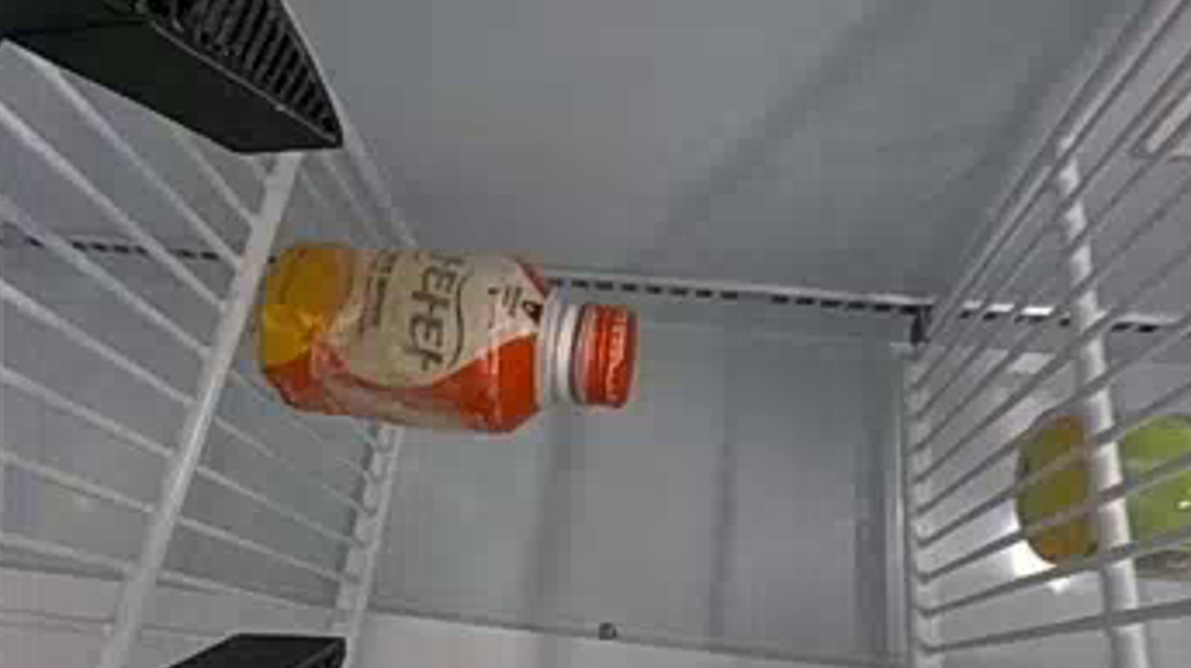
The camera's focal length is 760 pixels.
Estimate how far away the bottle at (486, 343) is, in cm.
25.8
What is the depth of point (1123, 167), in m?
0.297
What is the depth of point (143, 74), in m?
0.124
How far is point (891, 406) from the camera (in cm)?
42.6
